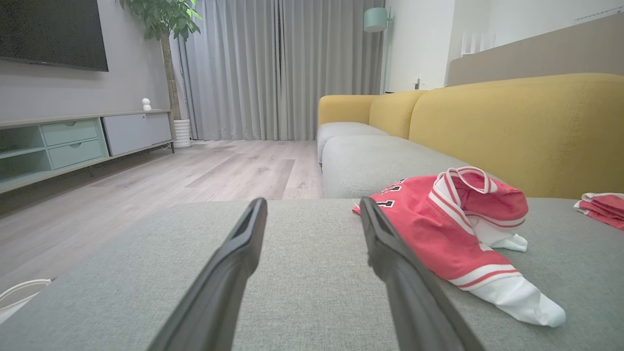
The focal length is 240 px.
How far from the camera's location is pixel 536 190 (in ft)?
2.259

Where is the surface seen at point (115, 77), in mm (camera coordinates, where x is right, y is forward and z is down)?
(-1931, 2265, -1069)

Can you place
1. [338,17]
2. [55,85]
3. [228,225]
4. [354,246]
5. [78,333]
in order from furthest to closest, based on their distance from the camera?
1. [338,17]
2. [55,85]
3. [228,225]
4. [354,246]
5. [78,333]

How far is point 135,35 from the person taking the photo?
2.524 metres

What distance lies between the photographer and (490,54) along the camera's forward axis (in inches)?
50.27

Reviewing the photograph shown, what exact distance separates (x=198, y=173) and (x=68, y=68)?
1.306 m

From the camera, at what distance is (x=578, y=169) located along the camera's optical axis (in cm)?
61.7

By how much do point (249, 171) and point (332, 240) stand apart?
1.828 meters

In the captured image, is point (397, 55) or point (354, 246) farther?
point (397, 55)

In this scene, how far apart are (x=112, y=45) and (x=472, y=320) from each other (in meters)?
3.258

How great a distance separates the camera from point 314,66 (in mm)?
3450

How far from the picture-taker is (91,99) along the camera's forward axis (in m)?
2.005

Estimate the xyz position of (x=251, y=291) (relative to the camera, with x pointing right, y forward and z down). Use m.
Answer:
(-0.064, 0.255, 0.114)

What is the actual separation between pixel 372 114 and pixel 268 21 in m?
2.075

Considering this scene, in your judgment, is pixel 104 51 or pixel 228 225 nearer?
pixel 228 225

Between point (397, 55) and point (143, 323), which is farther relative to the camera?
point (397, 55)

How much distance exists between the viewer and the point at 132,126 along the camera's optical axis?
209.8cm

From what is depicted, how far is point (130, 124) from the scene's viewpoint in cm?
207.4

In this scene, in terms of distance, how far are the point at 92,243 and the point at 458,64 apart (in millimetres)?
2305

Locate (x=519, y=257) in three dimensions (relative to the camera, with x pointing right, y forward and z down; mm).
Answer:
(268, 297, 92)

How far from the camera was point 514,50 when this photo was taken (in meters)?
1.113

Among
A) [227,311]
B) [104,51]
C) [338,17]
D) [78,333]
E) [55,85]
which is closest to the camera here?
[227,311]

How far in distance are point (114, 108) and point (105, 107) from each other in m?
0.109
